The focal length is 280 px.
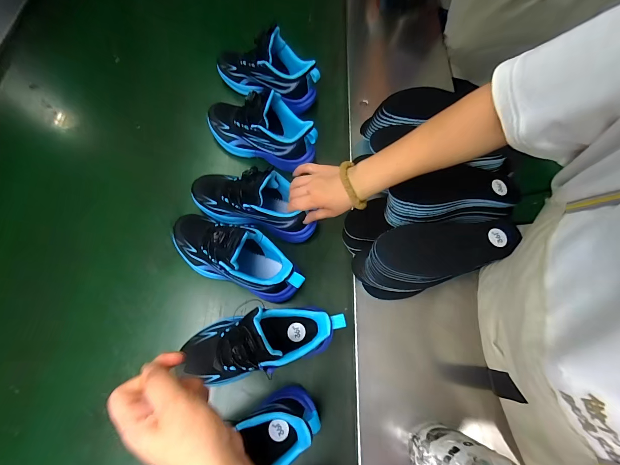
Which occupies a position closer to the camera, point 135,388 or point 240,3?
point 135,388

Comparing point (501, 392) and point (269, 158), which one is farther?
point (269, 158)

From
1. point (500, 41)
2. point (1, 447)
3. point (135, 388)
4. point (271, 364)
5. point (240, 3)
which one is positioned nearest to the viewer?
point (135, 388)

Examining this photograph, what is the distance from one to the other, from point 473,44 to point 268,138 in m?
0.483

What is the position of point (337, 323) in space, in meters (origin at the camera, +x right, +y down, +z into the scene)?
(0.036, 0.118, 0.366)

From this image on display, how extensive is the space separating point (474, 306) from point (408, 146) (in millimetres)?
299

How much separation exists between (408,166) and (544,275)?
0.185 meters

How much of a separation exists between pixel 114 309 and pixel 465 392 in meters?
0.579

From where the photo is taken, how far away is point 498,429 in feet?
1.323

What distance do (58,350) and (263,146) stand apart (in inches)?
18.29

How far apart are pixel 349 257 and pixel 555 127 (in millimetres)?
324

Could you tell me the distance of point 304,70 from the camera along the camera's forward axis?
1.765 ft

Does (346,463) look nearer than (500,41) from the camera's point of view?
Yes

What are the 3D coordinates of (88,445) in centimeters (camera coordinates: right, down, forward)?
(-30.9, 29.8, 39.8)

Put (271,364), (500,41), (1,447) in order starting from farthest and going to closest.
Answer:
(500,41) > (1,447) > (271,364)

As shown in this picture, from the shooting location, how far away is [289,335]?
0.429 m

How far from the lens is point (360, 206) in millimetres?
405

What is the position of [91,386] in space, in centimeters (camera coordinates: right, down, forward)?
(-32.7, 23.1, 42.7)

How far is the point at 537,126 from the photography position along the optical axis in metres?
0.239

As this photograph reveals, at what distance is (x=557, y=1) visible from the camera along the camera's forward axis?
50.1 cm

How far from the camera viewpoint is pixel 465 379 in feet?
1.494

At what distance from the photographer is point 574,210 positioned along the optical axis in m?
0.224

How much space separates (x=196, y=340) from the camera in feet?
1.337
